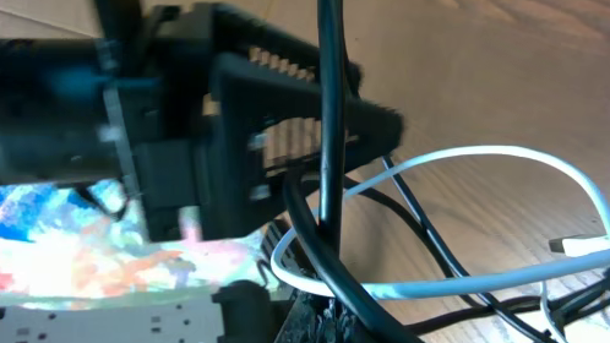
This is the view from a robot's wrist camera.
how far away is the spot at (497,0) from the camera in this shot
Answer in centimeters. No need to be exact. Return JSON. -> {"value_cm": 39}
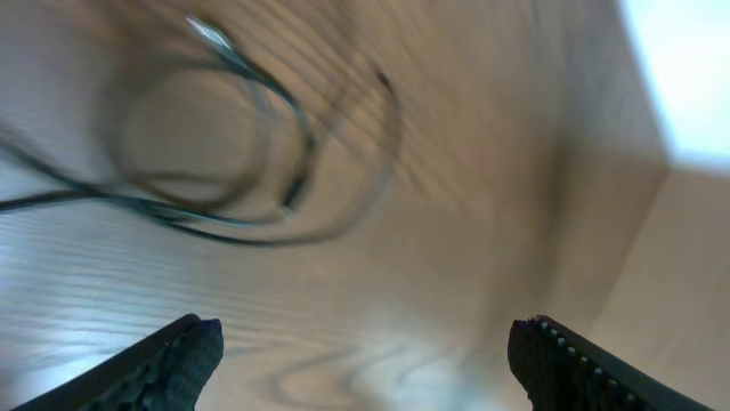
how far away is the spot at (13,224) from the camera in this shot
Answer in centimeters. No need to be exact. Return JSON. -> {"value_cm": 19}
